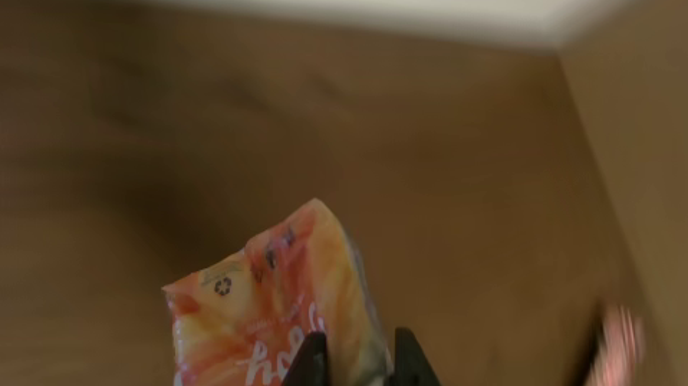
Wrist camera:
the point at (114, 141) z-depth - 31.6 cm.
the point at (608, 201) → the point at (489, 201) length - 21.7 cm.
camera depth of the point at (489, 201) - 47.8 cm.
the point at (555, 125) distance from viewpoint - 57.9 cm.
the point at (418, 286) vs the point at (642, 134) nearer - The point at (418, 286).
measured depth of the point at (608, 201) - 58.5 cm.
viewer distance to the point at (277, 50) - 40.9 cm.
